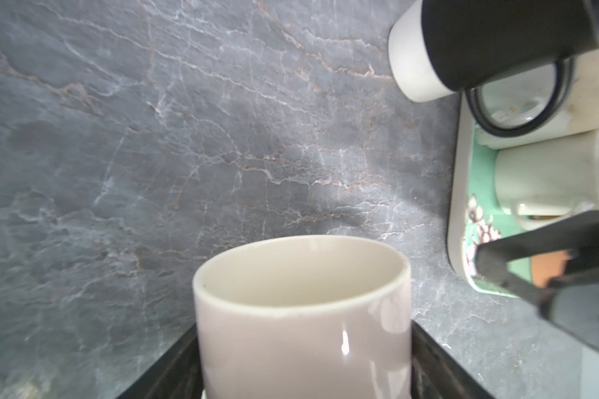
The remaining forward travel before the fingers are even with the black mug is 4 inches.
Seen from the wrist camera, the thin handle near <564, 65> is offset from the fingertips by 6 inches right.
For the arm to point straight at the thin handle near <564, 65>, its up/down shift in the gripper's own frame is 4 inches up.
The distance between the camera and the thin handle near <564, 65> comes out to 5 inches.
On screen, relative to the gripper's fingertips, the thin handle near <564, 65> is higher.
